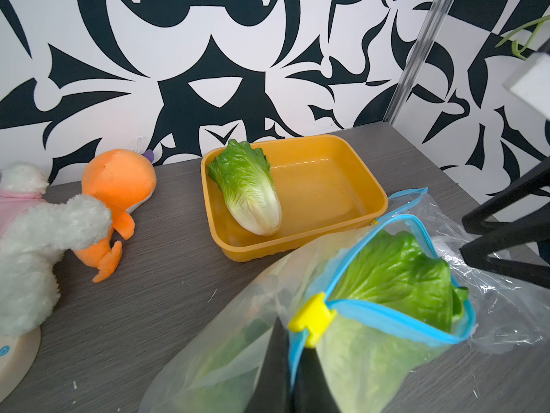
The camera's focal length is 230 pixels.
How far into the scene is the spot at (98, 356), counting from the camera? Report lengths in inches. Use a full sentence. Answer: From the viewpoint of this photo, the spot at (98, 356) is 13.0 inches away.
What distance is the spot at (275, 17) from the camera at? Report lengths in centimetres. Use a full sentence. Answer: The distance between the lens and the spot at (275, 17) is 45.9 centimetres.
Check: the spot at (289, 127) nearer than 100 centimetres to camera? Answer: yes
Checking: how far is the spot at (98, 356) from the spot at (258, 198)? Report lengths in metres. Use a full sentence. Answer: A straight line from the spot at (98, 356) to the spot at (258, 198) would be 0.300 metres long.
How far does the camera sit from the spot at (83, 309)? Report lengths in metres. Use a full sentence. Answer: Seen from the camera, the spot at (83, 309) lies at a depth of 0.363 metres.
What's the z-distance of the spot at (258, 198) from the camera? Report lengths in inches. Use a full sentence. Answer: In this image, the depth of the spot at (258, 198) is roughly 15.7 inches.
